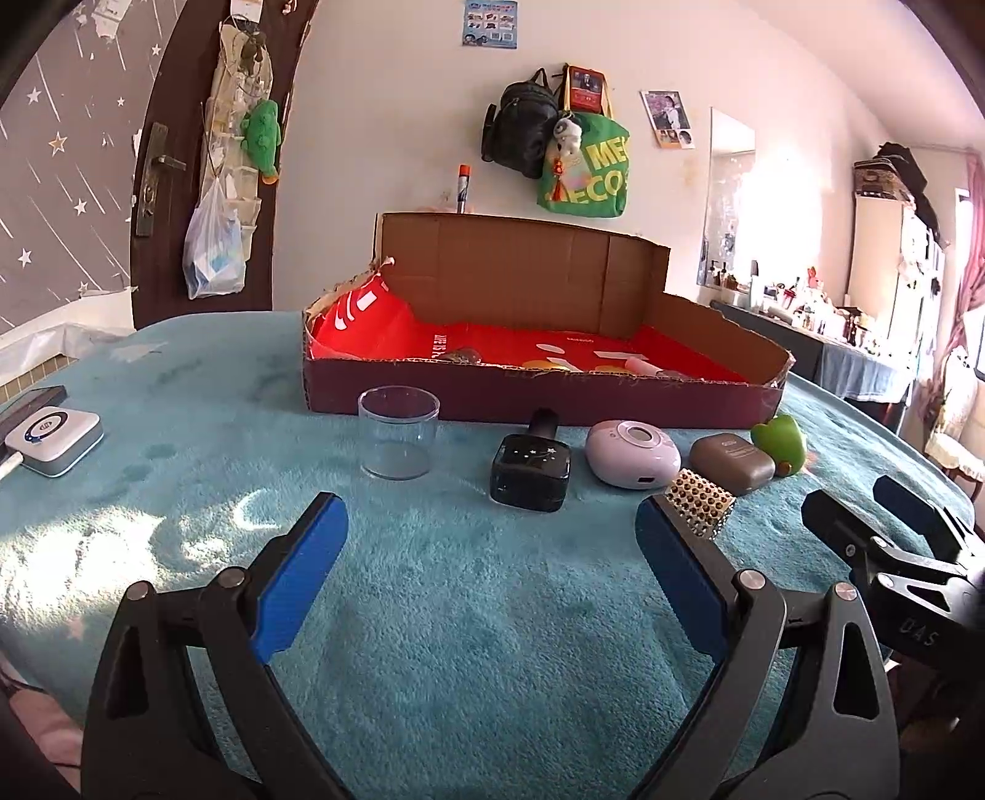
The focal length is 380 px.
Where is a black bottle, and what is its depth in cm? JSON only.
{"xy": [530, 471], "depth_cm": 15.9}
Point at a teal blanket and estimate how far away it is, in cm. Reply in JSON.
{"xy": [468, 616], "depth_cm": 10.6}
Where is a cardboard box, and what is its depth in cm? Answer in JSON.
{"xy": [542, 403], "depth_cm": 22.7}
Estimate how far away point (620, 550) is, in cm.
13.9
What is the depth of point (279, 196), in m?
1.134
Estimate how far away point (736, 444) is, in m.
0.198
